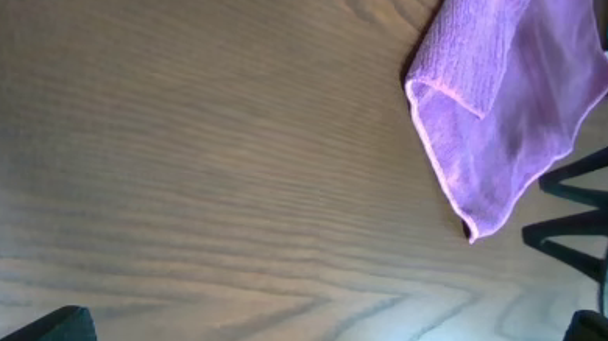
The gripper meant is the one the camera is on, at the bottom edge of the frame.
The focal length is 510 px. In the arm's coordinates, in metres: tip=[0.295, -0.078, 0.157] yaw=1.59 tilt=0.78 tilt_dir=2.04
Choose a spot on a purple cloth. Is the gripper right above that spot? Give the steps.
Purple cloth: pixel (512, 75)
Going straight down, the gripper lands at: (65, 188)
Offset right in the image ≈ 0.358 m
Offset up in the image ≈ 0.053 m
Image right, in the arm's axes = (cos(yaw), sin(yaw)) = (cos(1.59), sin(1.59)) = (-0.019, 1.000)
Image up, in the arm's axes = (-sin(yaw), cos(yaw)) = (-1.000, -0.019)
Move = offset right × image right + offset up × image up = 0.358 × (-0.019, 1.000) + 0.053 × (-1.000, -0.019) = (-0.060, 0.357) m
Goal = tip + move = (0.295, -0.078) + (-0.060, 0.357) = (0.235, 0.279) m
Length of the move = √((-0.060)² + 0.357²) = 0.362 m
Lined up (within 0.02 m)? 0.362 ≥ 0.02, so no
